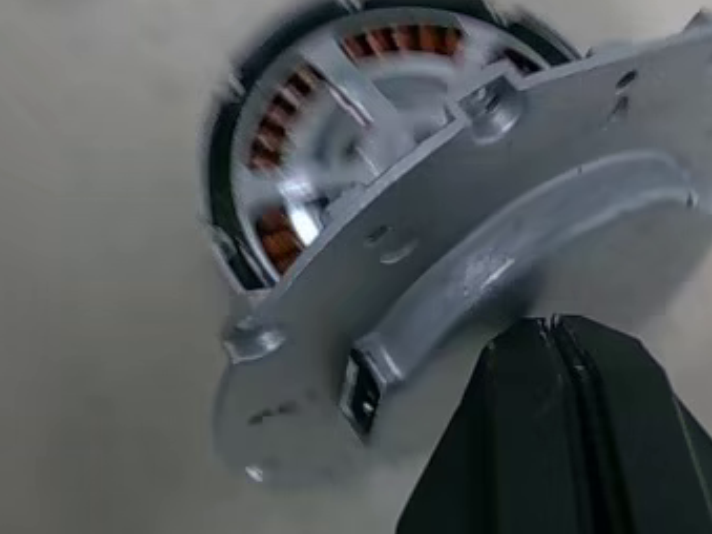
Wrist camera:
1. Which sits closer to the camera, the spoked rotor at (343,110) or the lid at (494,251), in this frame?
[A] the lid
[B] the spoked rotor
A
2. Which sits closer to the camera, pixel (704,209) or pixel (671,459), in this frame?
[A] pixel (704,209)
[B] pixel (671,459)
B
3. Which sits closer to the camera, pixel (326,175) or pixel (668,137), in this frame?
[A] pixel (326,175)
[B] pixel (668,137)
B
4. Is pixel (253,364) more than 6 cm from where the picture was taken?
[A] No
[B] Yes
B
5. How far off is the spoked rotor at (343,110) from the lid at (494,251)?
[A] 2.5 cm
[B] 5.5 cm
B
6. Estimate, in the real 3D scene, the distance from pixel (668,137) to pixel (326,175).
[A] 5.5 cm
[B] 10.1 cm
A
